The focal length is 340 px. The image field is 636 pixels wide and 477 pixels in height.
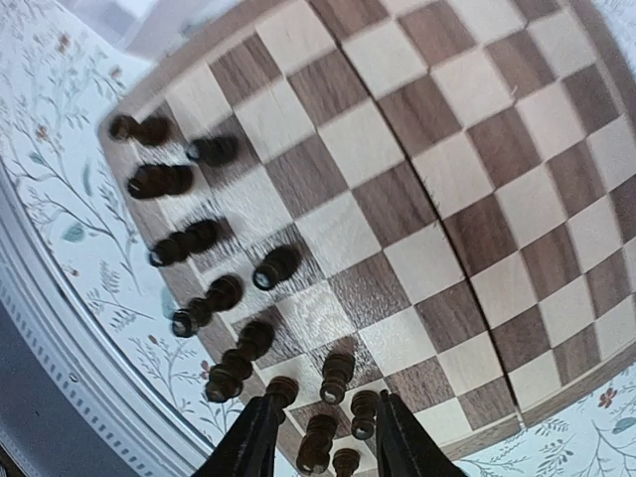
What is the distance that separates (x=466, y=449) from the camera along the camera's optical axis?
0.534ft

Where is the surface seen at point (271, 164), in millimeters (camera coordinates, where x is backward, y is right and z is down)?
(-153, -22, -33)

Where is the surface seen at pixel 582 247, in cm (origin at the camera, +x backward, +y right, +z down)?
(-13.4, 13.1, 0.6)

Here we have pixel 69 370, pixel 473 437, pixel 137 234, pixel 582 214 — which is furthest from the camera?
pixel 69 370

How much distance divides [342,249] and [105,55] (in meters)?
0.214

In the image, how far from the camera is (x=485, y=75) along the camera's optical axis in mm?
129

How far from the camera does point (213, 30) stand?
0.146 metres

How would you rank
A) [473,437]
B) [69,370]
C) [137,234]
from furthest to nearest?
[69,370] > [137,234] > [473,437]

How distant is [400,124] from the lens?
0.140 m

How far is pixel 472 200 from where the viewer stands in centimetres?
14.0

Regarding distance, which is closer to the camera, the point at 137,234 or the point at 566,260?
the point at 566,260

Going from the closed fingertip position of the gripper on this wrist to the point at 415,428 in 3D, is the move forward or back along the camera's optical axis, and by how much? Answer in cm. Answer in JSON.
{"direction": "back", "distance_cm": 2.4}

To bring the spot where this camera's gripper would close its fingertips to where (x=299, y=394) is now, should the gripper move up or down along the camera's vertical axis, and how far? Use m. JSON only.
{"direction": "down", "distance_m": 0.035}

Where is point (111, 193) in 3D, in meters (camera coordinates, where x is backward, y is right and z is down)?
(-0.201, -0.142, -0.029)

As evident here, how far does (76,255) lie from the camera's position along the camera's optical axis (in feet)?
0.712

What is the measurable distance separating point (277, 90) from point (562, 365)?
206mm

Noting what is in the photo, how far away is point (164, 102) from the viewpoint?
15.7 cm

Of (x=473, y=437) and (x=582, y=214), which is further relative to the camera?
(x=473, y=437)

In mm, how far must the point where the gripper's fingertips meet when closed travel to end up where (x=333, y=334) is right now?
70

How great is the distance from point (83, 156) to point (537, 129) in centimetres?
28.1

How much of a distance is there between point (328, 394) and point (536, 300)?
110mm

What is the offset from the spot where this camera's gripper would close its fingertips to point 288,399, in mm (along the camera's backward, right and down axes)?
(-71, -18, 34)

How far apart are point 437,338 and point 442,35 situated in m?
0.143

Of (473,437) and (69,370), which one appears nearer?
(473,437)

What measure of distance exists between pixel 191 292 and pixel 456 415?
0.531 feet

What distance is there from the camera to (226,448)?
64 mm

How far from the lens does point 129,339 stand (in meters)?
0.220
